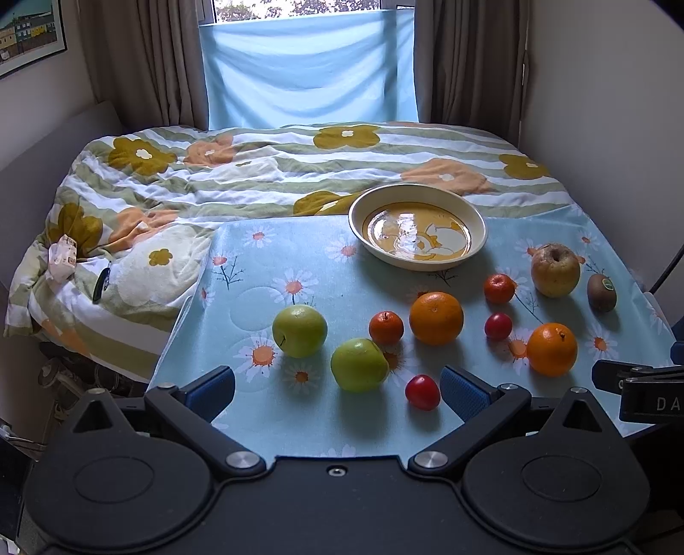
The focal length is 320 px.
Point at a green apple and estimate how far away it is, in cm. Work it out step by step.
Pixel: (359, 366)
Edges: (346, 341), (370, 389)
Span in pixels = √((370 − 346)² + (389 − 341)²) = 54 px
Physical span ≈ 5.0 cm
Distance = focal length × physical span ÷ span in pixels = 320 × 5.0 ÷ 54 = 29.6 cm
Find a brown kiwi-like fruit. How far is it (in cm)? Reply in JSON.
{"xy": [602, 295], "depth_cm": 32.7}
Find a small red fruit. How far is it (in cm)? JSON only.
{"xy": [497, 326], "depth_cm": 32.0}
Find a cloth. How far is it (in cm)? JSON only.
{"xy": [162, 80], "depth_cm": 115.3}
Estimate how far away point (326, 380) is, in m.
0.317
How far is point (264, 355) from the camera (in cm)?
34.0
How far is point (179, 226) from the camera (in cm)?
83.7
